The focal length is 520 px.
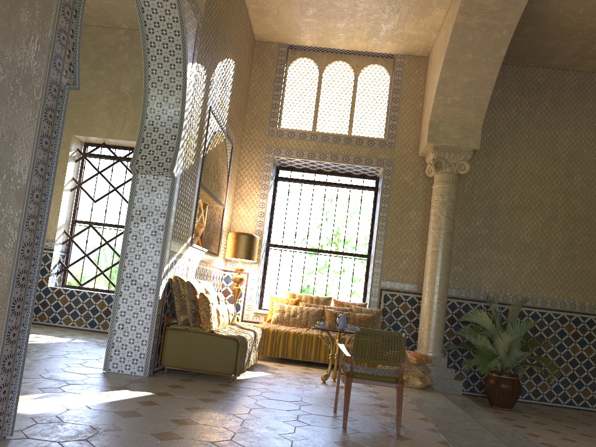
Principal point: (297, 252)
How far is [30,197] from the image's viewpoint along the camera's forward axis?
14.2 ft

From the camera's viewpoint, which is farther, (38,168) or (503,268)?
(503,268)

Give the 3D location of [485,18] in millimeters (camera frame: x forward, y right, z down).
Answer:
(10121, 3687, -4595)

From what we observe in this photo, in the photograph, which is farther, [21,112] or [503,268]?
[503,268]

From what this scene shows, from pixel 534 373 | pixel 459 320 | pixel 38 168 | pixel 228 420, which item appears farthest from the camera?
pixel 534 373

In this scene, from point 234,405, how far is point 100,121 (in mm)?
9741

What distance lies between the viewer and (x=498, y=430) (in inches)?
314

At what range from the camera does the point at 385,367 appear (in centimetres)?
1032

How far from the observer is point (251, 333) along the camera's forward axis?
9586 millimetres

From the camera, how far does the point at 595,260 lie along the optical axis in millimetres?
12554

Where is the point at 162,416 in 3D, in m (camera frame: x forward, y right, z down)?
(5.69, -1.50, 1.81)

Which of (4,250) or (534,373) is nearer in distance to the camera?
(4,250)

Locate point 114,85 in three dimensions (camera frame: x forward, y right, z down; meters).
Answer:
(13.56, -4.82, -4.40)

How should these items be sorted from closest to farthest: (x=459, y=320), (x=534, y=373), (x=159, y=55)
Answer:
(x=159, y=55) → (x=459, y=320) → (x=534, y=373)

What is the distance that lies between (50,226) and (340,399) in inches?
367

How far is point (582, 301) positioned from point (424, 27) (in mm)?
7536

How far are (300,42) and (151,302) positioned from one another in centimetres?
851

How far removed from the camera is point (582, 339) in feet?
40.6

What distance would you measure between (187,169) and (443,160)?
618 cm

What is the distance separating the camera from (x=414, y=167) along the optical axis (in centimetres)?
1297

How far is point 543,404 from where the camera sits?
1229 cm

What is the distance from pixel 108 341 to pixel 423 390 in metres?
5.85

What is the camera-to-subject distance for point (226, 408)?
6.41 m
